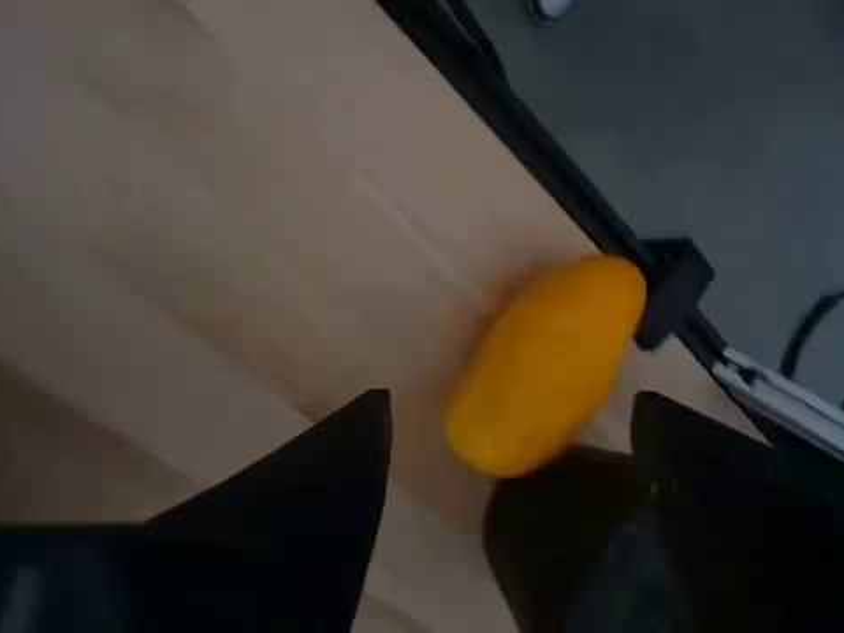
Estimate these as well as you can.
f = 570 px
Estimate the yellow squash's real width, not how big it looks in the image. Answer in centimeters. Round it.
The yellow squash is approximately 6 cm in width.
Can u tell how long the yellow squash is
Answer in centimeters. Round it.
The longest visible dimension of the yellow squash is 11 cm.
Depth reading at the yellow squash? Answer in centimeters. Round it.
The distance from the camera to the yellow squash is 23 cm.
